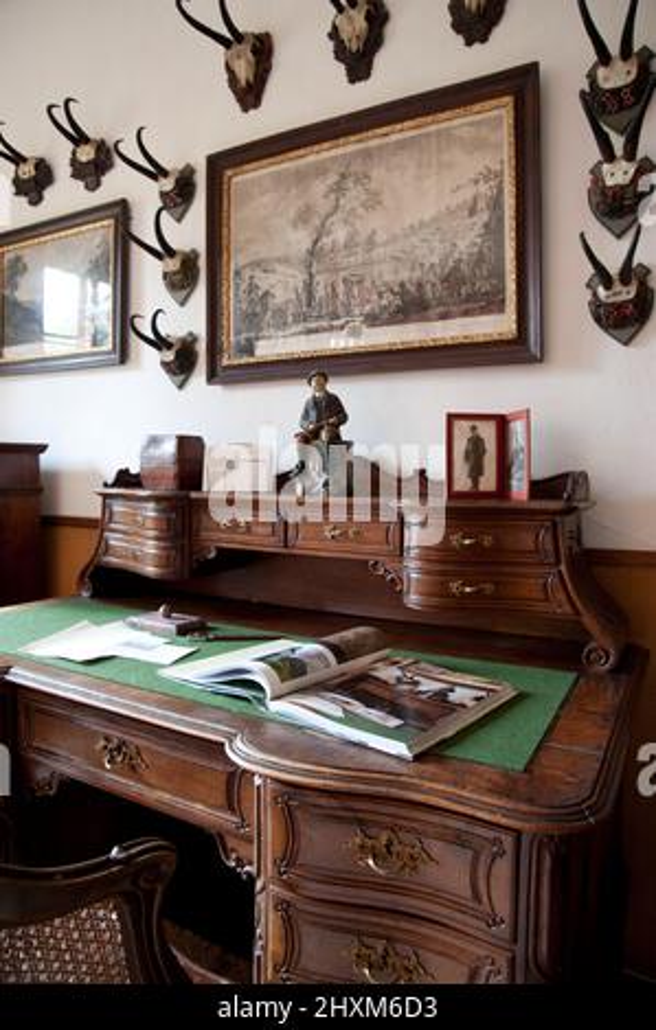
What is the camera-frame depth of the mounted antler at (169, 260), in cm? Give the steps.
Edge pixels: (129, 229), (185, 304)
Physical size parallel to the image plane ≈ 32.1 cm
Size in pixels = √((185 - 129)² + (304 - 229)²) = 94 px
Focal length ≈ 640 px
Depth = focal length × physical size / size in pixels = 640 × 32.1 / 94 = 218.6 cm
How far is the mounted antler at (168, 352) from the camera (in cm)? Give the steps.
Edge pixels: (132, 315), (186, 384)
Physical size parallel to the image plane ≈ 30.2 cm
Size in pixels = √((186 - 132)² + (384 - 315)²) = 88 px
Depth = focal length × physical size / size in pixels = 640 × 30.2 / 88 = 219.6 cm
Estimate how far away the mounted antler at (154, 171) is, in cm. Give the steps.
Edge pixels: (117, 141), (184, 218)
Physical size parallel to the image plane ≈ 35.0 cm
Size in pixels = √((184 - 117)² + (218 - 141)²) = 102 px
Depth = focal length × physical size / size in pixels = 640 × 35.0 / 102 = 219.6 cm
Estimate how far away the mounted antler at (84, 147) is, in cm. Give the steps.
Edge pixels: (65, 98), (99, 187)
Physical size parallel to the image plane ≈ 36.1 cm
Size in pixels = √((99 - 65)² + (187 - 98)²) = 95 px
Depth = focal length × physical size / size in pixels = 640 × 36.1 / 95 = 243.2 cm
